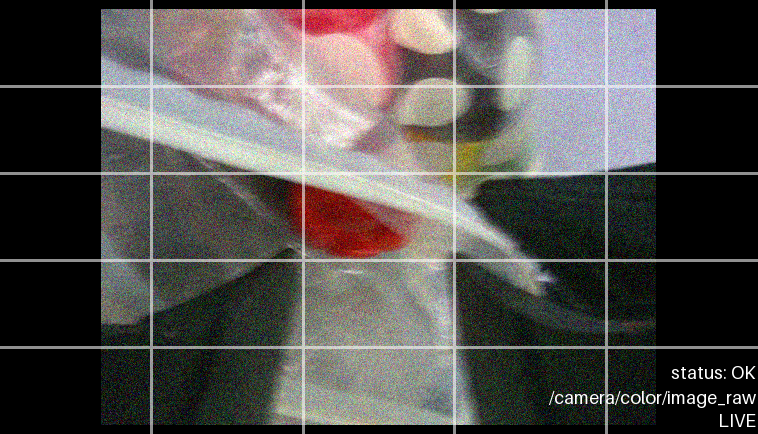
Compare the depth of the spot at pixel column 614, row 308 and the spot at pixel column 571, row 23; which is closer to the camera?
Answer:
the spot at pixel column 614, row 308
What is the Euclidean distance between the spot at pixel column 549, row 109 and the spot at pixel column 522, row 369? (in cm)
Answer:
approx. 63.3 cm
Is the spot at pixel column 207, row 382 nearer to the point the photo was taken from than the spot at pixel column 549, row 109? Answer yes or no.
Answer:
yes
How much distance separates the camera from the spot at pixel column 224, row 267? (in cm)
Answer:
approx. 14.5 cm
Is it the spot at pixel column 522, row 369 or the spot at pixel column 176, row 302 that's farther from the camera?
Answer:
the spot at pixel column 176, row 302
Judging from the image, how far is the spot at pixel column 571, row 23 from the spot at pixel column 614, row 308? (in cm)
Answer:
approx. 55.2 cm
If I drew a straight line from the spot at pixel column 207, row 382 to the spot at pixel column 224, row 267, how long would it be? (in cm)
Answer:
approx. 8.3 cm
